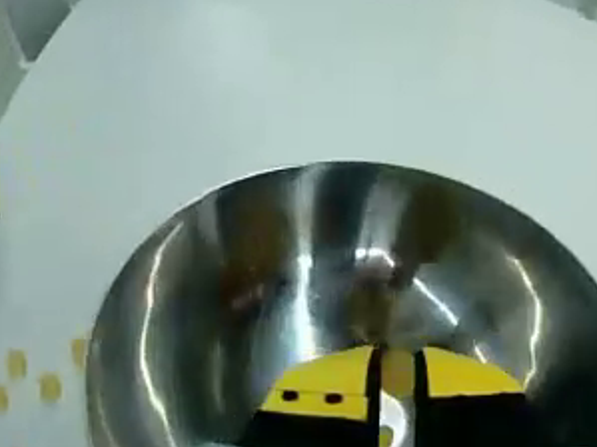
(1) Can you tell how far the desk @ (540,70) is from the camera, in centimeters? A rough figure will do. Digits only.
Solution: 51
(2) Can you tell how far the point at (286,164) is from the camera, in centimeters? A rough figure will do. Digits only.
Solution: 35
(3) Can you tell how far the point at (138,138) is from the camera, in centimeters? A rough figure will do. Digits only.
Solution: 37
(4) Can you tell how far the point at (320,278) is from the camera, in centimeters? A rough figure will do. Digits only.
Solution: 20
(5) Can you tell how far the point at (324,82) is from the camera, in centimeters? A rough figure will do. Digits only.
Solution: 45
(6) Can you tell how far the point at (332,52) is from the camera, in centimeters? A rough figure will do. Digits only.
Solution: 52
